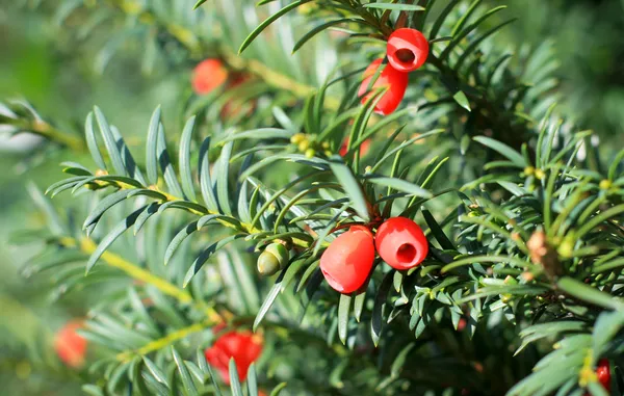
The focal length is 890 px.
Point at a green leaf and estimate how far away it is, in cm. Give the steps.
Position in the image: (186, 160)
Opposite edges: (187, 199), (188, 119)
Span in the image = √((188 − 187)² + (199 − 119)²) = 80 px
Real span ≈ 1.6 cm
Depth = focal length × real span / span in the image = 890 × 1.6 / 80 = 17.8 cm
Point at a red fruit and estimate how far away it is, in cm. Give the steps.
Position in the image: (348, 260)
Opposite edges: (335, 289), (363, 227)
Span in the image = √((363 − 335)² + (289 − 227)²) = 68 px
Real span ≈ 1.2 cm
Depth = focal length × real span / span in the image = 890 × 1.2 / 68 = 15.7 cm
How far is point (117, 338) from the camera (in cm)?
21.4
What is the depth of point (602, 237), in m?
0.153
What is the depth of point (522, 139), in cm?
19.9
